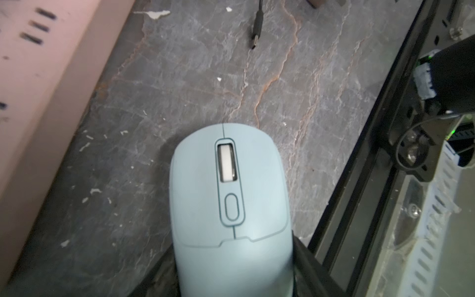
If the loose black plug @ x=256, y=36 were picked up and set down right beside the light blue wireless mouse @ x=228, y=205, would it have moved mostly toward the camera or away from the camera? toward the camera
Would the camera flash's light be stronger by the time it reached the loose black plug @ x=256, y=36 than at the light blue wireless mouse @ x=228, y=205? no
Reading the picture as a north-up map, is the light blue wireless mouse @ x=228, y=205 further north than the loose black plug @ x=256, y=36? no
